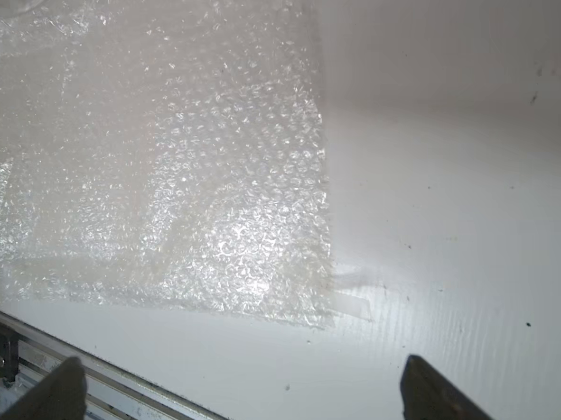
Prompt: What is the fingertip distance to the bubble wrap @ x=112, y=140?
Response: About 0.244 metres.

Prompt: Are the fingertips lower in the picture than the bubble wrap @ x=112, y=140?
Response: Yes.

